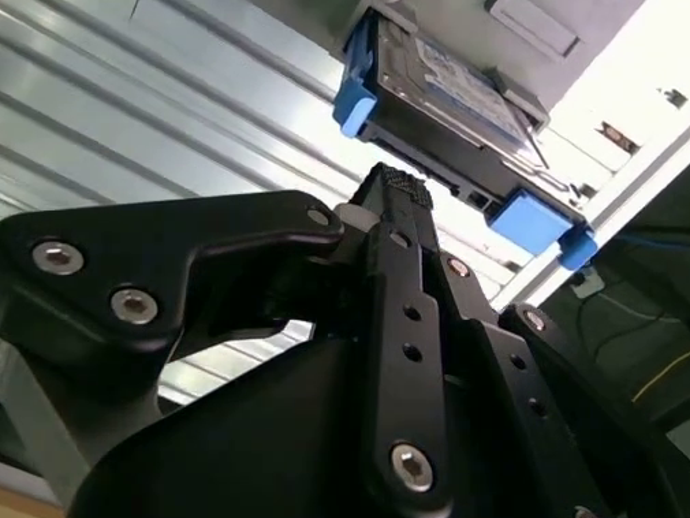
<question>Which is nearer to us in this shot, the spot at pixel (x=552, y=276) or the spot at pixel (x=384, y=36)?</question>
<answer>That would be the spot at pixel (x=384, y=36).</answer>
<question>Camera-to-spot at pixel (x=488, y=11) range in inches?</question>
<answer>The spot at pixel (x=488, y=11) sits about 11.6 inches away.</answer>
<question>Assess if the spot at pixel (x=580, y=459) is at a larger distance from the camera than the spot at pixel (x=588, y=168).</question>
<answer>no</answer>
